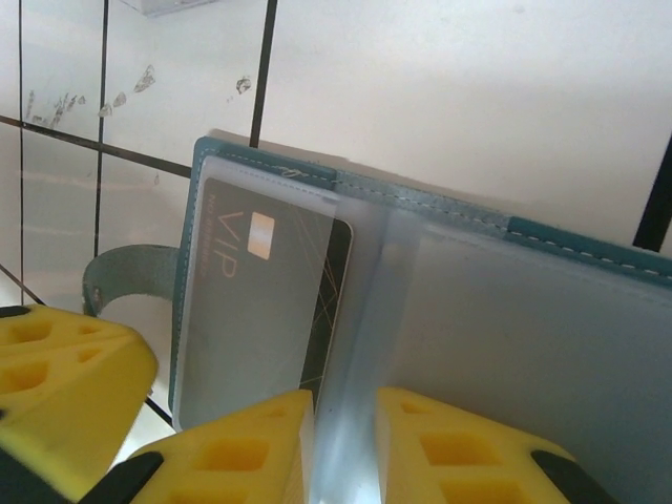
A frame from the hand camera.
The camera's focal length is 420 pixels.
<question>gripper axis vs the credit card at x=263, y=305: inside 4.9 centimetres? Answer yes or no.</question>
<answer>Yes.</answer>
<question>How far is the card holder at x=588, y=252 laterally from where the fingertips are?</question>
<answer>0.041 metres right.</answer>
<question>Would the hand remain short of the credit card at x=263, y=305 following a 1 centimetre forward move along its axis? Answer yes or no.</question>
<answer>Yes.</answer>
